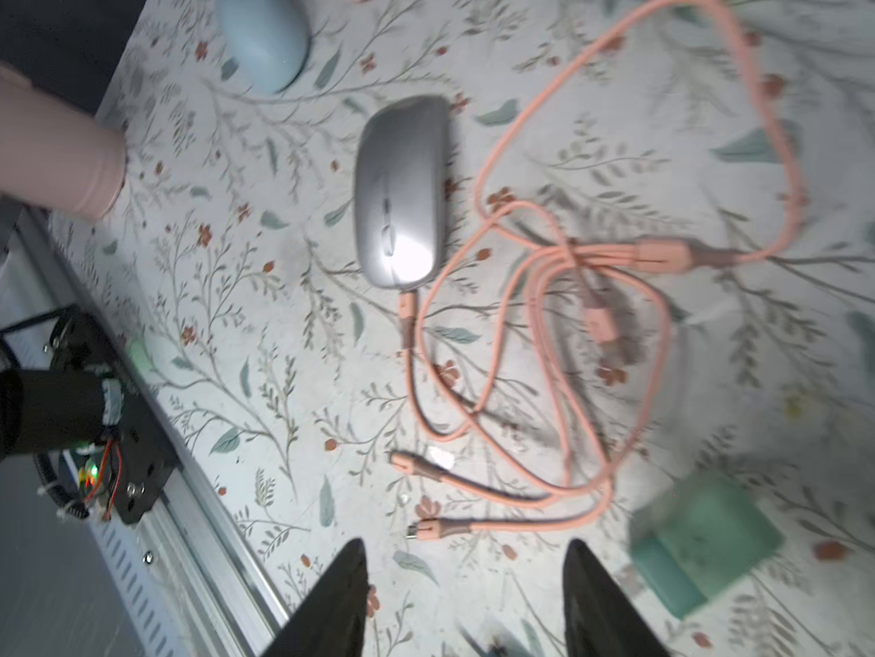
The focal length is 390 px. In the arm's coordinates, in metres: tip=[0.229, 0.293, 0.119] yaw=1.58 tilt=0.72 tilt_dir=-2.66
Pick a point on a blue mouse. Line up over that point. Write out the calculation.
Blue mouse: at (263, 27)
Going straight down, the gripper lands at: (552, 488)
Gap right in the picture ≈ -0.186 m
Gap up in the picture ≈ 0.283 m
Picture right, in the arm's axes = (cos(yaw), sin(yaw)) = (cos(1.58), sin(1.58)) = (-0.009, 1.000)
Picture up, in the arm's axes = (-sin(yaw), cos(yaw)) = (-1.000, -0.009)
Move = gap right * picture right + gap up * picture up = -0.186 * (-0.009, 1.000) + 0.283 * (-1.000, -0.009) = (-0.281, -0.189) m
Goal = tip + move = (0.229, 0.293) + (-0.281, -0.189) = (-0.052, 0.104) m
Length of the move = sqrt((-0.281)^2 + (-0.189)^2) = 0.339 m
Lined up before moving (within 0.02 m)? 0.339 >= 0.02, so no
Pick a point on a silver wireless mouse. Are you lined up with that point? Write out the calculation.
Silver wireless mouse: at (403, 146)
Going straight down, the gripper lands at: (552, 488)
Gap right in the picture ≈ -0.075 m
Gap up in the picture ≈ 0.174 m
Picture right, in the arm's axes = (cos(yaw), sin(yaw)) = (cos(1.58), sin(1.58)) = (-0.009, 1.000)
Picture up, in the arm's axes = (-sin(yaw), cos(yaw)) = (-1.000, -0.009)
Move = gap right * picture right + gap up * picture up = -0.075 * (-0.009, 1.000) + 0.174 * (-1.000, -0.009) = (-0.173, -0.077) m
Goal = tip + move = (0.229, 0.293) + (-0.173, -0.077) = (0.056, 0.216) m
Length of the move = sqrt((-0.173)^2 + (-0.077)^2) = 0.189 m
Lined up (within 0.02 m)? 0.189 >= 0.02, so no
